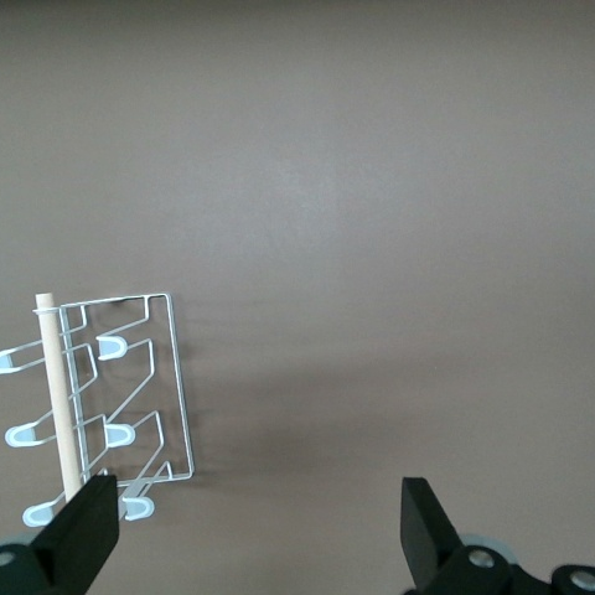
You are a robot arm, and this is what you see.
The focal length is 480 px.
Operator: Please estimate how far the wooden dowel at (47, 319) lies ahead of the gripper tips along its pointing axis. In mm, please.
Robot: 242 millimeters more.
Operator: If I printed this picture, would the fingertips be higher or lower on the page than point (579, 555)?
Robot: The fingertips are higher in the picture.
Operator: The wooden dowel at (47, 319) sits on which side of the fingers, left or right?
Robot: Going by the photo, left.
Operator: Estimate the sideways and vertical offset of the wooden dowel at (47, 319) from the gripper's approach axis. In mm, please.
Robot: Shift 197 millimeters to the left and 27 millimeters up.
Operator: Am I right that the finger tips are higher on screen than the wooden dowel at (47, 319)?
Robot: No.
